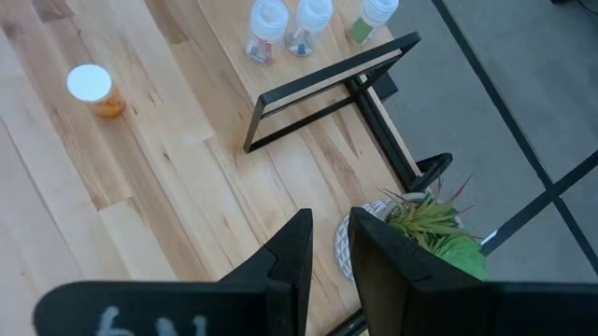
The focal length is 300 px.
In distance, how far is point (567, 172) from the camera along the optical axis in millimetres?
1650

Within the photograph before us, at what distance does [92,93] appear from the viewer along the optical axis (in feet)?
1.125

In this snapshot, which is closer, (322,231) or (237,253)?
(237,253)

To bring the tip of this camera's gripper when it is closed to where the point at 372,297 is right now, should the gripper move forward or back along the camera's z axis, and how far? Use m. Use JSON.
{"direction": "back", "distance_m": 0.021}

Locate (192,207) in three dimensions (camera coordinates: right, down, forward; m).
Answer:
(-0.149, 0.050, 0.411)

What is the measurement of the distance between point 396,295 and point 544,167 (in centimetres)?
199.7

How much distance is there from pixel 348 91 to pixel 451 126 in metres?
1.207

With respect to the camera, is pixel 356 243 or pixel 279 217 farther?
pixel 279 217

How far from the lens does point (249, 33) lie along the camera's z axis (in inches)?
12.58

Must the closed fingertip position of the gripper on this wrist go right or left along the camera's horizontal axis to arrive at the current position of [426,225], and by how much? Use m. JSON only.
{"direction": "right", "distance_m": 0.116}

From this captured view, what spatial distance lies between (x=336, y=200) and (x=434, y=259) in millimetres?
401

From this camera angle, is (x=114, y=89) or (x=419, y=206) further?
(x=114, y=89)

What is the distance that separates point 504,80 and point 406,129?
72.0cm

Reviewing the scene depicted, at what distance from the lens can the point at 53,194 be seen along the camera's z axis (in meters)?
0.370

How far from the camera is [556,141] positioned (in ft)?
5.489

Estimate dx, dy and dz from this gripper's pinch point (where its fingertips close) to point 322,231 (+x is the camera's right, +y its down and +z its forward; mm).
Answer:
(18, 71, 343)

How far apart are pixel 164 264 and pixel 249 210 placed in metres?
0.128

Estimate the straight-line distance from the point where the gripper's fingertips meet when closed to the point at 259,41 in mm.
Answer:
235

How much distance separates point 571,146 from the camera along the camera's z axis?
1.695 metres

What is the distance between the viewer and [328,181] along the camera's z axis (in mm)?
470

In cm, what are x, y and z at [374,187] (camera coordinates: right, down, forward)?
(11.3, 2.6, 48.9)

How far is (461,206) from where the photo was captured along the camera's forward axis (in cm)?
143.3

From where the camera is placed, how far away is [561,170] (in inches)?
64.57

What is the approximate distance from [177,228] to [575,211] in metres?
2.015

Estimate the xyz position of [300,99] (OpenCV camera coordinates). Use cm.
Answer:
(-0.3, -7.5, 32.2)

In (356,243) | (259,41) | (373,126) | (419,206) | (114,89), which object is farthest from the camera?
(373,126)

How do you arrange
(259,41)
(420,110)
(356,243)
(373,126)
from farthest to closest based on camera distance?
(420,110)
(373,126)
(259,41)
(356,243)
